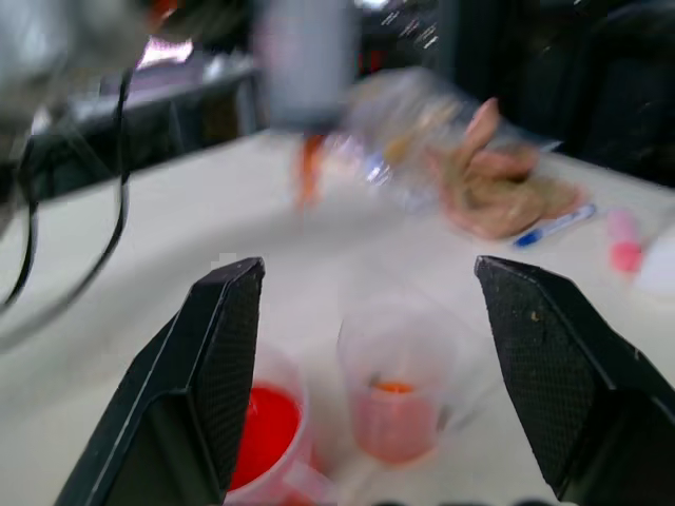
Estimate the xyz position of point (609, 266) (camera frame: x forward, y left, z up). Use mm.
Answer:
(454, -305, -17)

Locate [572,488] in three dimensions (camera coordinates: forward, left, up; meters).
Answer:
(0.065, -0.038, -0.038)

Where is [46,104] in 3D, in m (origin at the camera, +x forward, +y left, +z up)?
(0.238, 0.166, 0.085)

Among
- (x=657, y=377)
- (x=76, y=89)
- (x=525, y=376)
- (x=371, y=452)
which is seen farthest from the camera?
(x=371, y=452)

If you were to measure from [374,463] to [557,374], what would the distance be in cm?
26.7

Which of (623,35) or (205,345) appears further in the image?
(623,35)

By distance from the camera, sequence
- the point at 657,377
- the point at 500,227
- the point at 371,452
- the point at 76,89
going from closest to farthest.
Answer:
the point at 657,377, the point at 76,89, the point at 371,452, the point at 500,227

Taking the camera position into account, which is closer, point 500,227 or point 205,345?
point 205,345

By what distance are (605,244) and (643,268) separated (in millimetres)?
95

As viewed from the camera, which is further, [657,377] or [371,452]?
[371,452]

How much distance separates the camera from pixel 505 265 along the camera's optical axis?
88 mm

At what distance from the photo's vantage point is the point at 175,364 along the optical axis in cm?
6.1

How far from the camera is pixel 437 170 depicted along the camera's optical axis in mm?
618

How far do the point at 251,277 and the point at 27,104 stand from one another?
226 millimetres

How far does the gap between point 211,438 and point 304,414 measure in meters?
0.18

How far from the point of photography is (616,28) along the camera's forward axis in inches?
35.22

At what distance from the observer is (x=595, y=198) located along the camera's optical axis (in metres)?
0.57

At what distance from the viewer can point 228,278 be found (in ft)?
0.26

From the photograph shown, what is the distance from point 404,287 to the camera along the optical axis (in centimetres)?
45.1

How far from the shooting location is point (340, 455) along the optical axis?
1.005 ft

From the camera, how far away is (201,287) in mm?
75
